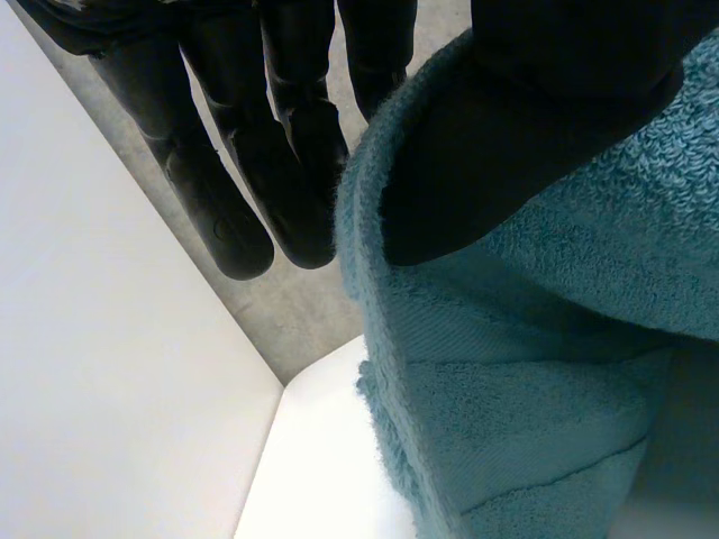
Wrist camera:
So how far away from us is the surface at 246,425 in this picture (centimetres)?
The depth is 53.7 cm.
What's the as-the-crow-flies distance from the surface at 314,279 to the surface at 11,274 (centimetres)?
approx 40.1 cm
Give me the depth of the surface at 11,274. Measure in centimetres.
34.6 cm or so.
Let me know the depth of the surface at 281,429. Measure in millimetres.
561 mm or so.
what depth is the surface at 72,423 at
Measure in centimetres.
32.5 cm from the camera.
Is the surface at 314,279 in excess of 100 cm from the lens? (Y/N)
N
